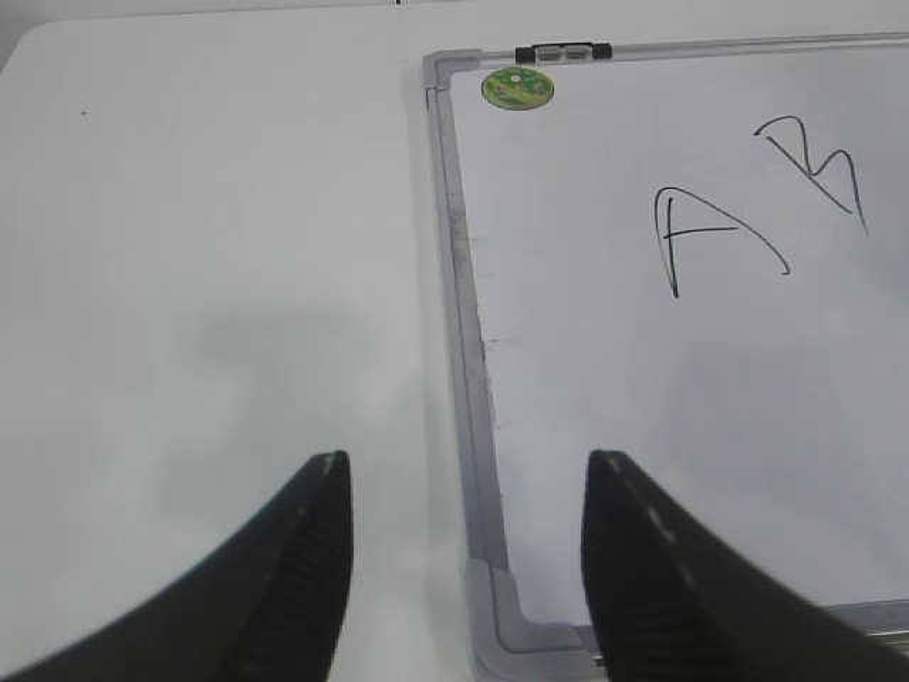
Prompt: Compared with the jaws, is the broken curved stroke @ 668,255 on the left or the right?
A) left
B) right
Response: B

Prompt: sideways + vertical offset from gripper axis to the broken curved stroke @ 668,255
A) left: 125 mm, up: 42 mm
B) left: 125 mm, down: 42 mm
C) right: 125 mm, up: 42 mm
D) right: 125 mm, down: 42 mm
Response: D

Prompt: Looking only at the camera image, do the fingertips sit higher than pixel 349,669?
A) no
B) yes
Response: B

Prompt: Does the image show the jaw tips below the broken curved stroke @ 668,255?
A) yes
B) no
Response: A

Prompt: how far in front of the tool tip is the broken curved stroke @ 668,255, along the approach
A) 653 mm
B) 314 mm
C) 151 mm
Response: B

